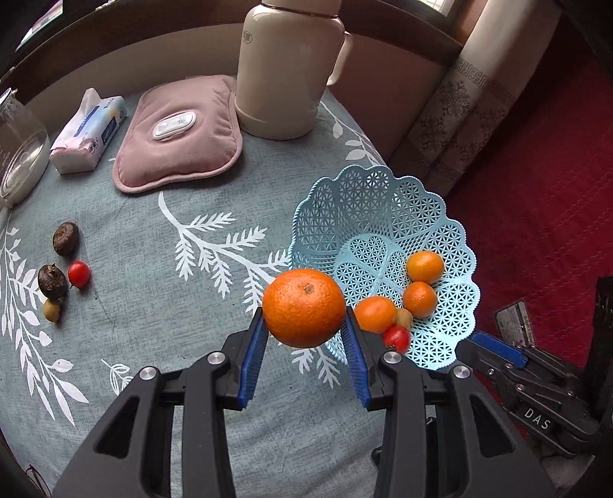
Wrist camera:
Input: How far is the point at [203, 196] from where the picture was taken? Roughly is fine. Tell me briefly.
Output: The point at [203, 196] appears at a camera distance of 24 cm.
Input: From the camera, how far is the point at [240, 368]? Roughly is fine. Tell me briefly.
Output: The point at [240, 368] lies at roughly 7 cm from the camera.
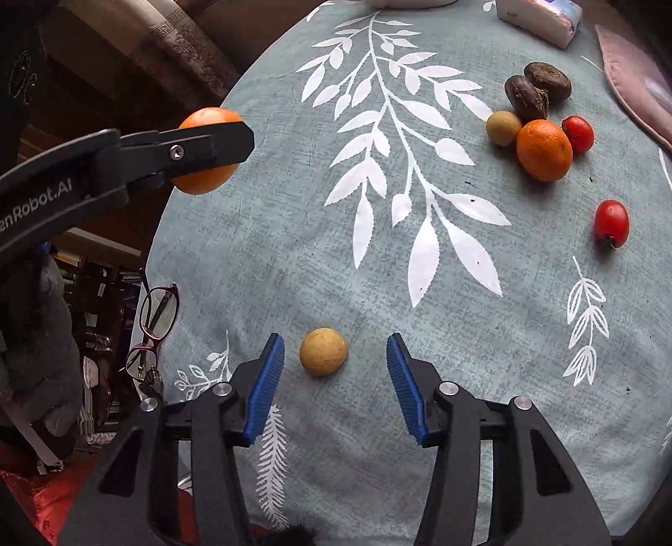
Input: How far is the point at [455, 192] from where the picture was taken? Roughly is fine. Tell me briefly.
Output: The point at [455, 192] appears at a camera distance of 14 cm.
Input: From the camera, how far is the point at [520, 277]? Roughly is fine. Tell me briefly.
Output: The point at [520, 277] lies at roughly 12 cm from the camera.
